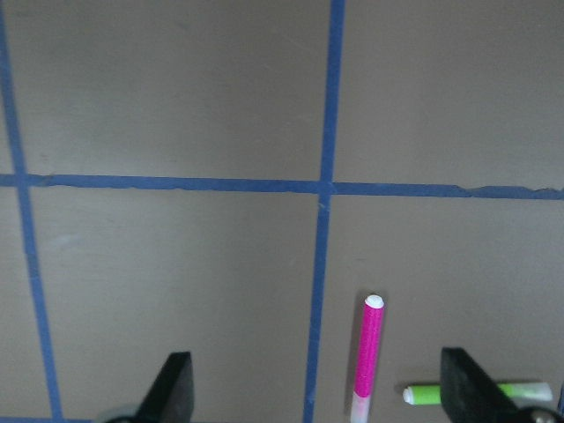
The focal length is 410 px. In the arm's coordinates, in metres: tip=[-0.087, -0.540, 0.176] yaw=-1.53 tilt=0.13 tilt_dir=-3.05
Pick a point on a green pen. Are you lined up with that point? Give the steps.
Green pen: at (416, 394)
Where the gripper would land: (298, 235)
Gap right in the image ≈ 0.100 m
Gap up in the image ≈ -0.148 m
Image right, in the arm's axes = (cos(yaw), sin(yaw)) = (cos(-1.53), sin(-1.53)) = (0.041, -0.999)
Image up, in the arm's axes = (-sin(yaw), cos(yaw)) = (0.999, 0.041)
Move = gap right * image right + gap up * image up = 0.100 * (0.041, -0.999) + (-0.148) * (0.999, 0.041) = (-0.144, -0.106) m
New position = tip + move = (-0.087, -0.540) + (-0.144, -0.106) = (-0.231, -0.646) m
Length of the move = sqrt((-0.144)^2 + (-0.106)^2) = 0.179 m
Lined up (within 0.02 m)? 0.179 >= 0.02, so no
